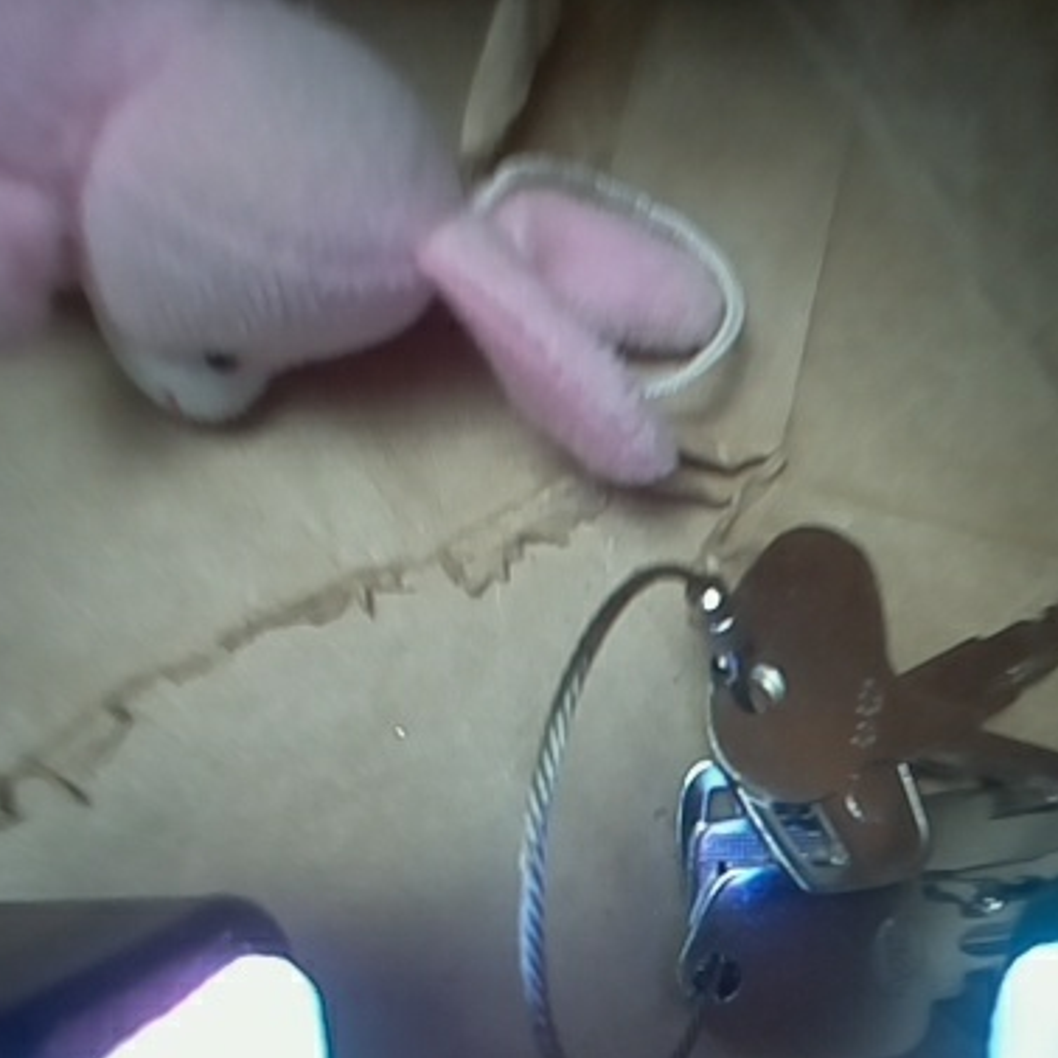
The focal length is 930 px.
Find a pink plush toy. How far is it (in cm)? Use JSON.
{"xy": [200, 186], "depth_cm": 7.3}
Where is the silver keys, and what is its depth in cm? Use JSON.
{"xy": [857, 795], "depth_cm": 10.1}
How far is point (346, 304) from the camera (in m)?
0.081
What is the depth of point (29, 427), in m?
0.099
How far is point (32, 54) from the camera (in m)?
0.069
